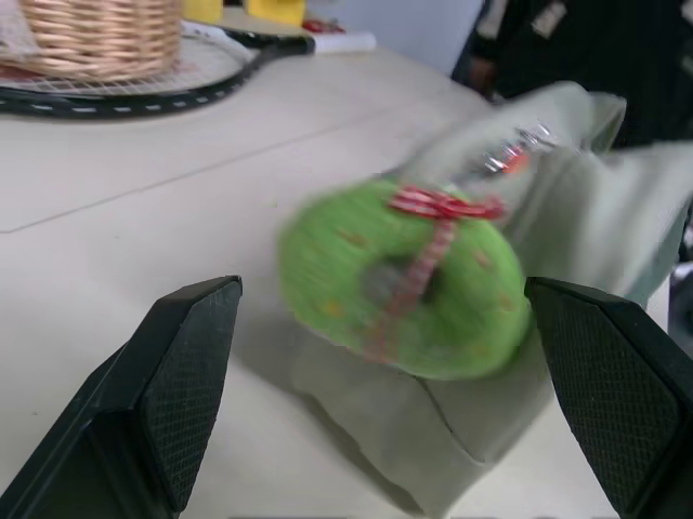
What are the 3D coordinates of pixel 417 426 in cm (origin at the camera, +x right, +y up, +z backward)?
(2.7, -6.2, -16.1)

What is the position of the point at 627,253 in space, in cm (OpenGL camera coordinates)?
(8.2, 0.3, -12.3)

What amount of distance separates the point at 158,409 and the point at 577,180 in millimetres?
132

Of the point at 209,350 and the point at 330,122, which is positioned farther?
the point at 330,122

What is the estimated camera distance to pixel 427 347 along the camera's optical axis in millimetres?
121

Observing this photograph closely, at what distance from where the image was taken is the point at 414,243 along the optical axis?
0.398 ft

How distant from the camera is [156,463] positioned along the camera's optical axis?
6.1 cm

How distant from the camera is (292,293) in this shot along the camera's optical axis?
12.8cm

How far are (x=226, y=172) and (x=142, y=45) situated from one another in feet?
0.508

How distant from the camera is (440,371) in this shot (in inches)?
4.74

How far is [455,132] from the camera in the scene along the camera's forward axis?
6.23 inches

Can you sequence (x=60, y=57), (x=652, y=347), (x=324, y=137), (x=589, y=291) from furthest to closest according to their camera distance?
1. (x=324, y=137)
2. (x=60, y=57)
3. (x=589, y=291)
4. (x=652, y=347)

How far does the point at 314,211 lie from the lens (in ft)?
0.431

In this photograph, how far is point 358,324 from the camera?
124mm

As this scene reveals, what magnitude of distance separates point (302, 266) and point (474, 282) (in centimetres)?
4.9

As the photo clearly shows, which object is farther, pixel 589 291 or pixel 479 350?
pixel 479 350

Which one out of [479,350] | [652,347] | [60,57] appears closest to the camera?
[652,347]

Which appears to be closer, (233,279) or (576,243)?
(233,279)

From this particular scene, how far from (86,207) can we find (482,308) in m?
0.265

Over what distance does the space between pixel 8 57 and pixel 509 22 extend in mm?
899

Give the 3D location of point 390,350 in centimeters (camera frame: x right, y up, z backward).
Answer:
(1.3, -2.6, -12.4)

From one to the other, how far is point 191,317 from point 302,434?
14.3cm

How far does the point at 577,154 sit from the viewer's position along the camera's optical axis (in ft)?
0.449
